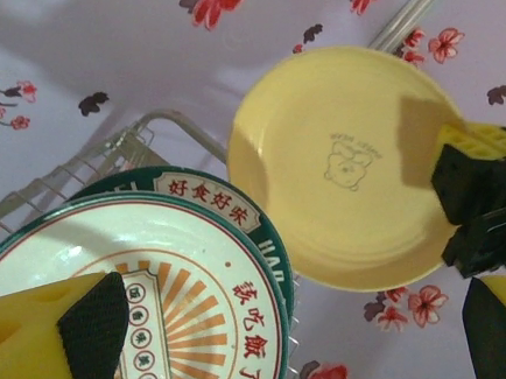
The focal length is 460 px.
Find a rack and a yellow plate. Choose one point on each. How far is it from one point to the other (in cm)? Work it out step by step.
Rack: at (129, 148), depth ~ 53.6 cm
Yellow plate: at (336, 128), depth ~ 37.6 cm
Gap in the image plane ~ 22.7 cm
Depth gap = 53.6 - 37.6 = 16.0 cm
Straight-line distance = sqrt(gap in the image plane**2 + depth gap**2) = sqrt(22.7**2 + 16.0**2) = 27.8 cm
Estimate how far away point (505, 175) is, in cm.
27.0
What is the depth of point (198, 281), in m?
0.268
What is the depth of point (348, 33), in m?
0.830
